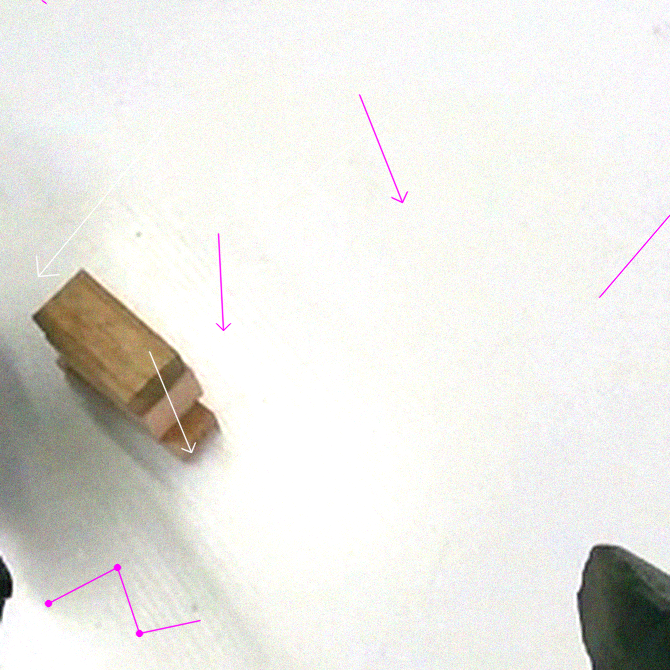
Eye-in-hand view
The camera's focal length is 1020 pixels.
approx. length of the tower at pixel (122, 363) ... 3.5 in
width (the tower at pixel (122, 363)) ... 1.3 in
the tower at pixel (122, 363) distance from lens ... 16.0 in
